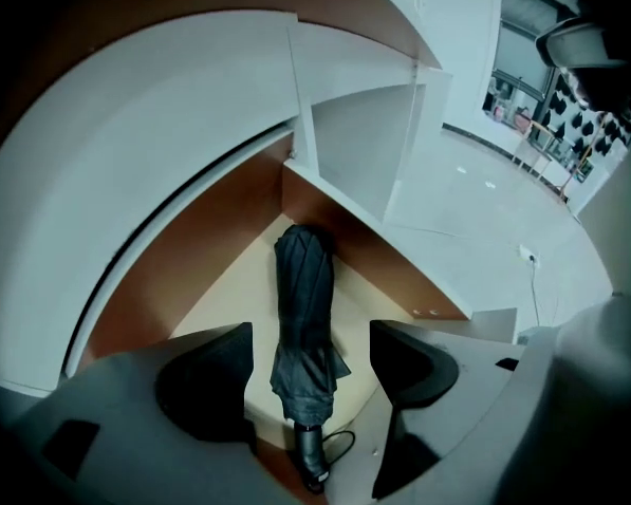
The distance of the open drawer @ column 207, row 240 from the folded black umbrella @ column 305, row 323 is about 0.117 metres.
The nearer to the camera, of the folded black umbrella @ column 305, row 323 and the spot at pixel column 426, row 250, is the folded black umbrella @ column 305, row 323.
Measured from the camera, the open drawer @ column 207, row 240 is 0.120 metres away.
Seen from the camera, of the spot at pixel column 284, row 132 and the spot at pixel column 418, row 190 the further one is the spot at pixel column 418, row 190.
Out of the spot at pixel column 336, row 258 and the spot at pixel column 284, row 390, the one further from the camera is the spot at pixel column 336, row 258.
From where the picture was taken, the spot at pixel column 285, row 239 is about 0.168 metres away.
